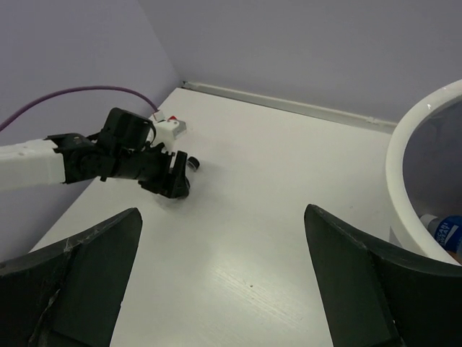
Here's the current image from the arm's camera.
Where's the blue label @ (448,234) relative to the claw, left or right?
right
Is the bin @ (424,153) to the gripper's left or to its right?
right
What is the depth gap between the gripper fingertips and the blue label @ (448,234), along the approach direction only?
9.9cm
